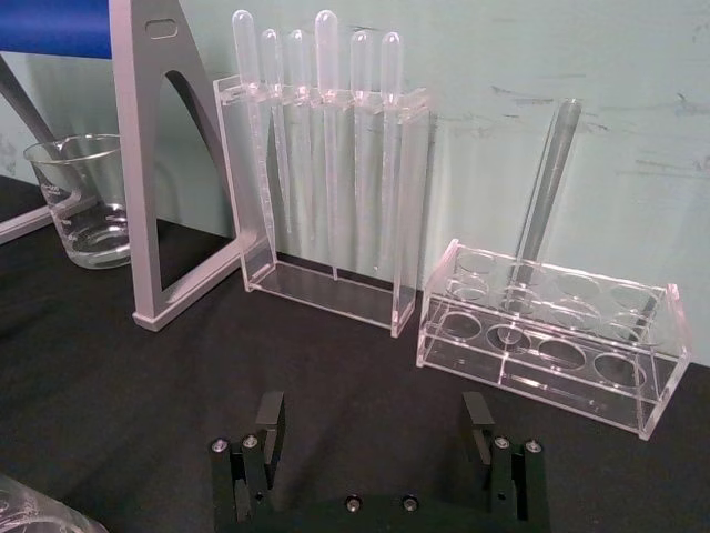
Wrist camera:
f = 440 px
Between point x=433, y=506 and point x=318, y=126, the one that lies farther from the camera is point x=318, y=126.
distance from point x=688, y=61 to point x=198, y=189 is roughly 445 millimetres
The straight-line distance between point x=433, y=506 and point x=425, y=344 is 232 millimetres.
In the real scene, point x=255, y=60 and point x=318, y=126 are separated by 75 millimetres, point to point.
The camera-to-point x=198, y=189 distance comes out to 497 millimetres.
